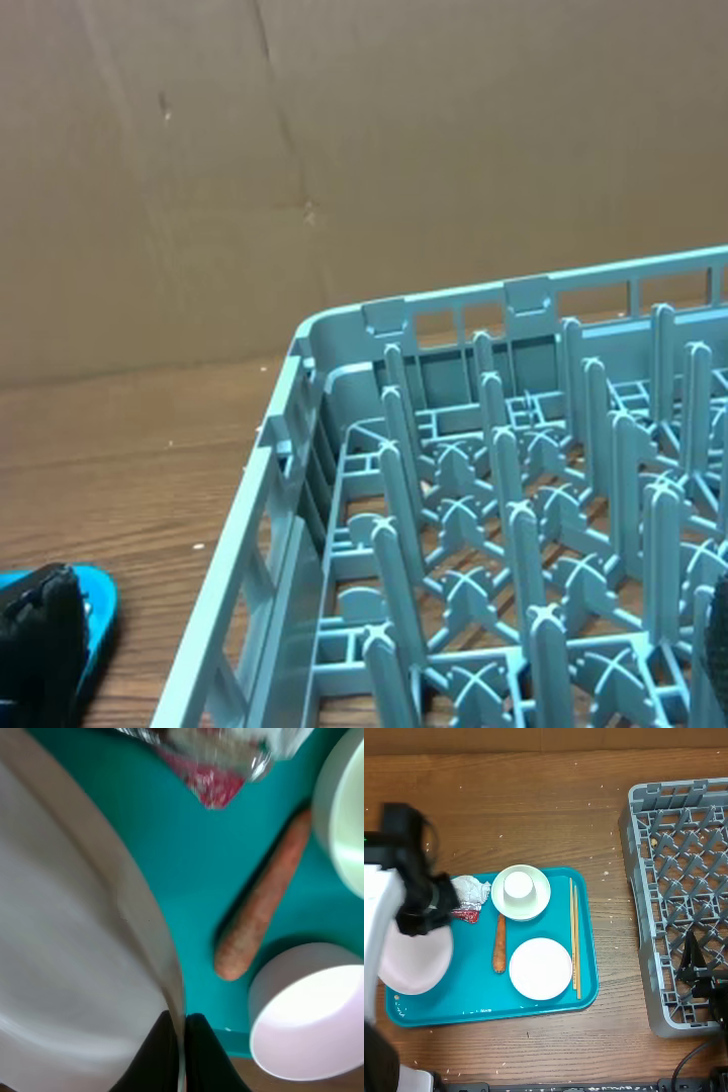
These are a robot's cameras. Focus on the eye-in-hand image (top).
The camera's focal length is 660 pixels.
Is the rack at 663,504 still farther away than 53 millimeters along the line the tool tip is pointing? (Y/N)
Y

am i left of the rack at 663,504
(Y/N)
Y

